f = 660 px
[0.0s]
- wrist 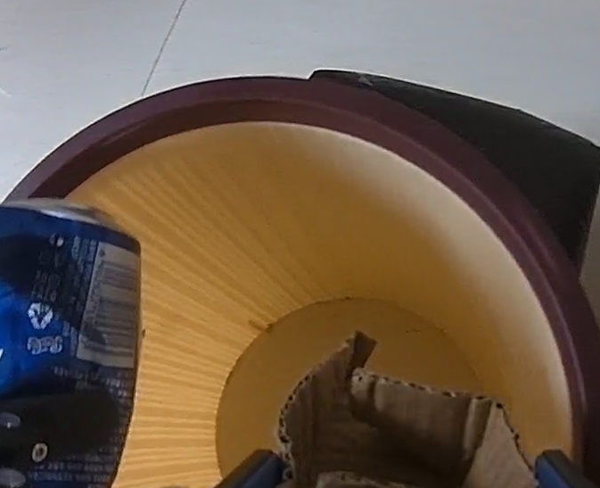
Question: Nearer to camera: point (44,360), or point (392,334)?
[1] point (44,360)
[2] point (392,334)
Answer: 1

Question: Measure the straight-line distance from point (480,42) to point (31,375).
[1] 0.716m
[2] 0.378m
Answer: 1

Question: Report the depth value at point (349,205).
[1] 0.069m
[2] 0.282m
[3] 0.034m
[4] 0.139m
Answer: 2

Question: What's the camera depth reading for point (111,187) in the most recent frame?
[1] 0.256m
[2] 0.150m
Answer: 1

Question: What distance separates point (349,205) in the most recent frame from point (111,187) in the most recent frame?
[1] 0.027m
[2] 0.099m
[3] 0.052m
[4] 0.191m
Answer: 2

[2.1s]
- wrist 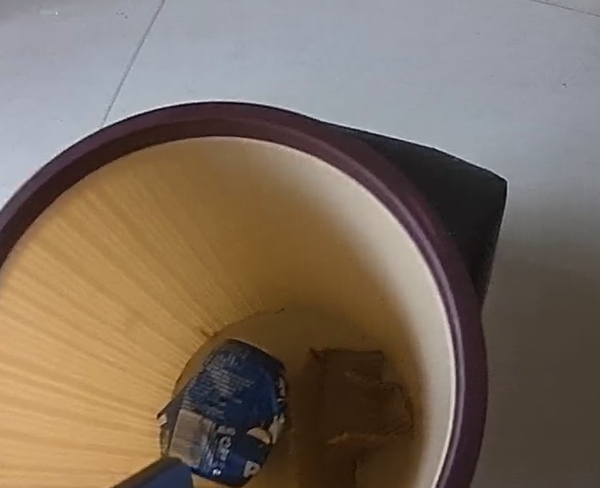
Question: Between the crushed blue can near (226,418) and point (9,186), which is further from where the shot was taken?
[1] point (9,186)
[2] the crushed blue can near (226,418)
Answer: 1

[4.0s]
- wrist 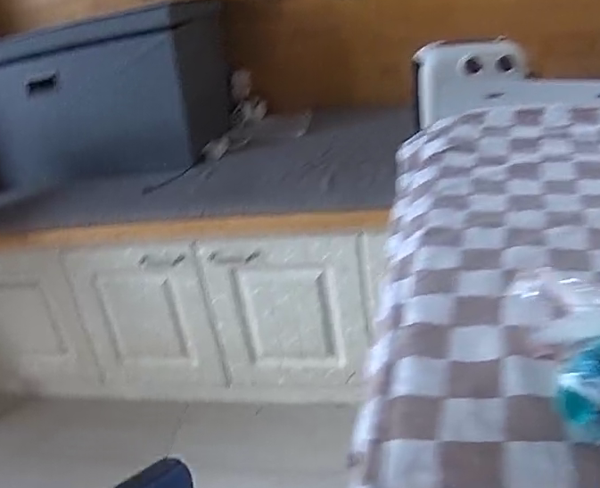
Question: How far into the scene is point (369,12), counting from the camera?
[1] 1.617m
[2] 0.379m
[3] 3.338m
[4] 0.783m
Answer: 1

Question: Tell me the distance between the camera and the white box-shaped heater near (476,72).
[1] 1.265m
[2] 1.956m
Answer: 1

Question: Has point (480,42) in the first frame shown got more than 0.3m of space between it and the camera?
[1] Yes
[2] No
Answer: 1

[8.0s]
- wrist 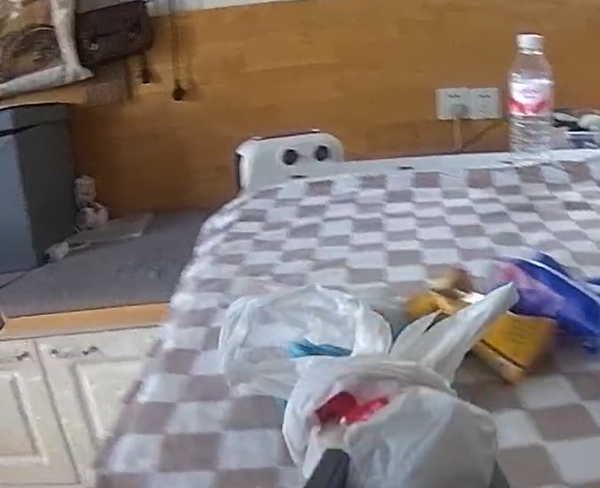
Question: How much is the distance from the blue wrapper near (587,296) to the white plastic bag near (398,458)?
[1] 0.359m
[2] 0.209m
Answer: 1

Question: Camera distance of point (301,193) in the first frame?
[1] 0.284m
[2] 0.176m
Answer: 1

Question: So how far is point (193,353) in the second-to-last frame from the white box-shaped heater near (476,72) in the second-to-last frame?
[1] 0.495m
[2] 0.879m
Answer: 2

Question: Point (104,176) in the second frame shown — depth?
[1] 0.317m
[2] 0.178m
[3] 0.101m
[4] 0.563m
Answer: 1

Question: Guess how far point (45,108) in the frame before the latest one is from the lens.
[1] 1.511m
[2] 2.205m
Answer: 1

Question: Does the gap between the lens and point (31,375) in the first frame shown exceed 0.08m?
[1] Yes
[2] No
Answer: 1

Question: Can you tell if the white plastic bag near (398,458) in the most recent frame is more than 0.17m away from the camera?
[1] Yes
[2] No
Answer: 2

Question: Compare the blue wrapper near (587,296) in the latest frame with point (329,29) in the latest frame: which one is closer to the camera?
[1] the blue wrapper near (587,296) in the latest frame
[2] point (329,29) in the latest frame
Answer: 1

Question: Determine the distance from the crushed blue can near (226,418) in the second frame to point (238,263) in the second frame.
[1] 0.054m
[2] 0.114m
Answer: 2

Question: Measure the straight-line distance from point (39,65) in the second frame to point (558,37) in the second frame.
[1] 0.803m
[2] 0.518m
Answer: 1

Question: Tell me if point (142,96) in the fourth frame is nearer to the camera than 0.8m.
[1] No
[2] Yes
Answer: 1

